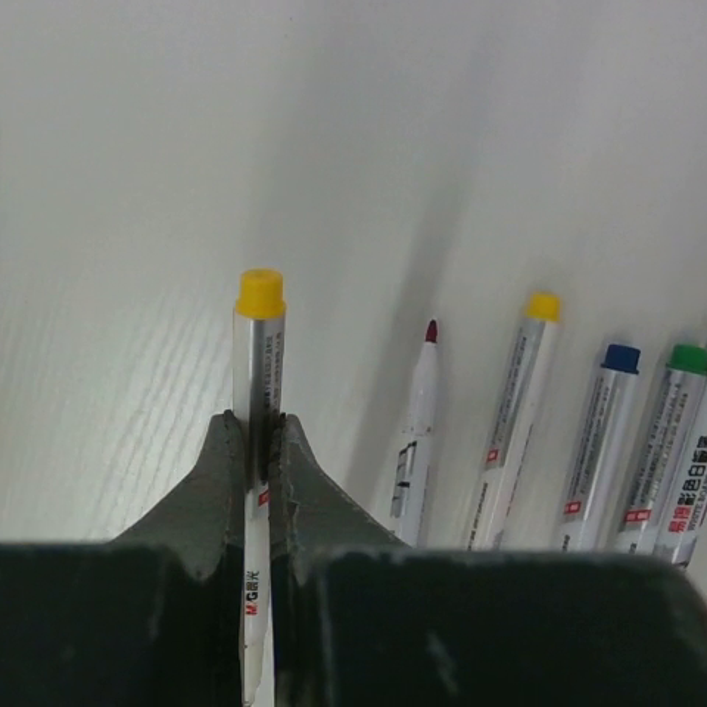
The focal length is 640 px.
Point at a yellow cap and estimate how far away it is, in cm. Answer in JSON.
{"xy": [259, 302], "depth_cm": 13.7}
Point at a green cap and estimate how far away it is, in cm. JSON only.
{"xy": [690, 357], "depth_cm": 18.4}
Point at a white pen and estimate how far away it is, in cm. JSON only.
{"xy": [420, 426], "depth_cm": 20.6}
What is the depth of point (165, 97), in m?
0.22
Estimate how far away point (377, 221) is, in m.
0.21
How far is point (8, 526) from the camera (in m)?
0.24
